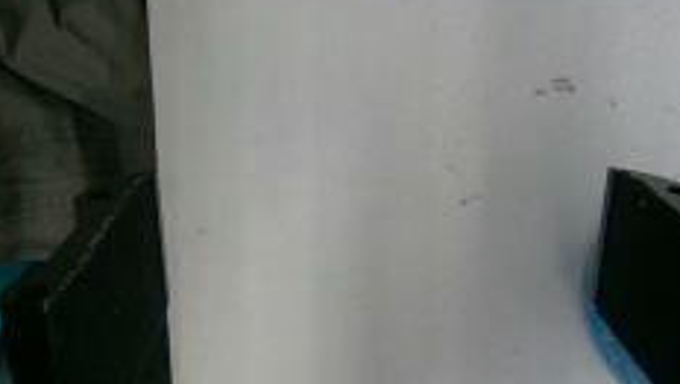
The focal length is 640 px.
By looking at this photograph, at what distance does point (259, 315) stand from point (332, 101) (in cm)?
9.1

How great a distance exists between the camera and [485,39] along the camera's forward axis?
25.5 cm

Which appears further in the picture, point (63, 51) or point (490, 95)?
point (63, 51)

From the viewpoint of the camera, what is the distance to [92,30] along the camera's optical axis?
27.4 centimetres

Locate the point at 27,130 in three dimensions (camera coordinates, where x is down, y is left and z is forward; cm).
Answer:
(-3.1, 15.6, 31.0)

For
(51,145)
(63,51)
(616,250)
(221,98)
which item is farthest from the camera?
(51,145)

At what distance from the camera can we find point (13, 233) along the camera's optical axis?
310mm

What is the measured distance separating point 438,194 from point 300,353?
85 millimetres

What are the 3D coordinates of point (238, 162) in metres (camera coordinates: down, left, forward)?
(-0.012, 0.041, 0.255)

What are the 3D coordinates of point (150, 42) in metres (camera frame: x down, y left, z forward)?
(-0.060, 0.076, 0.251)

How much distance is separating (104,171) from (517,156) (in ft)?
0.661

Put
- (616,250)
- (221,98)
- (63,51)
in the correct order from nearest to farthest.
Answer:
(616,250)
(221,98)
(63,51)

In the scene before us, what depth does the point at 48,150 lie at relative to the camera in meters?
0.312

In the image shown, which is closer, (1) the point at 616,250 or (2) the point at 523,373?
(1) the point at 616,250

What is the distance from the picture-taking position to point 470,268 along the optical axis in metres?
0.260

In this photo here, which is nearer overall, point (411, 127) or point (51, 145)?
point (411, 127)

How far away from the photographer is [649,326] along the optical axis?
0.096m

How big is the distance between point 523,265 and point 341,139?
8.9 centimetres

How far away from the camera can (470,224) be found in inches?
10.19

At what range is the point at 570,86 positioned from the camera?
257mm

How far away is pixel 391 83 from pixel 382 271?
0.247ft

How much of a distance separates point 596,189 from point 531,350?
0.070m

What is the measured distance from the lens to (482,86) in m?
0.256
